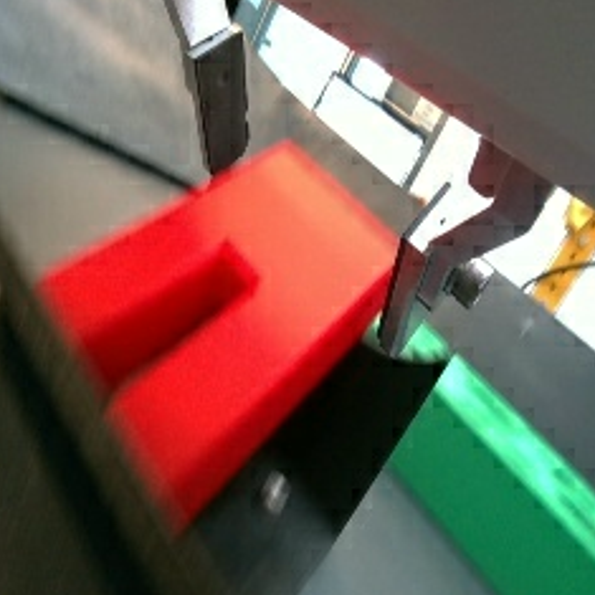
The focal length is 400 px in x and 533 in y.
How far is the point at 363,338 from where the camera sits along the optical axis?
15.0cm

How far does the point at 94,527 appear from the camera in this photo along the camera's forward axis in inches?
3.92

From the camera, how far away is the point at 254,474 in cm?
14.4

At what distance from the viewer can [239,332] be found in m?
0.110

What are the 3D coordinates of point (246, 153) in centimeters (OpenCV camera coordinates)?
(-6.8, -14.5, 52.7)

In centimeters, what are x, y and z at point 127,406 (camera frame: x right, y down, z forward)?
(-4.0, 1.9, 9.2)

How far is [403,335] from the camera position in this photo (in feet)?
0.444

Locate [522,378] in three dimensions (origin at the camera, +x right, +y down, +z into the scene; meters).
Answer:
(0.284, 0.077, 0.504)

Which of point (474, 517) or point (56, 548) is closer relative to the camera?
point (56, 548)

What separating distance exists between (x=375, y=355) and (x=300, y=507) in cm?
5.1

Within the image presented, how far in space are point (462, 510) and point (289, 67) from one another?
3.552 meters

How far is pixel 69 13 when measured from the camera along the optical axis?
0.991 feet

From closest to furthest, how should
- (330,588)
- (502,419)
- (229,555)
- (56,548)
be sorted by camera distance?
1. (56,548)
2. (229,555)
3. (330,588)
4. (502,419)

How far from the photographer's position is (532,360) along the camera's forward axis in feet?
1.655

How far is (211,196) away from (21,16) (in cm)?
23.7

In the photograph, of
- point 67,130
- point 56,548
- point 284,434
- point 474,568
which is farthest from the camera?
point 67,130

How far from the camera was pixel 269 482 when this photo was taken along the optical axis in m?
0.137

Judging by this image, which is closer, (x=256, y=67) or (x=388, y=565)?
(x=388, y=565)

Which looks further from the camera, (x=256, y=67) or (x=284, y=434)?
(x=256, y=67)

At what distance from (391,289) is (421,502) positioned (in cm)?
15.3

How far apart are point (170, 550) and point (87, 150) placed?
0.947ft

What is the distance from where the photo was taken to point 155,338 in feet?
0.394

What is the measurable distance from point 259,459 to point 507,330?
0.467 metres
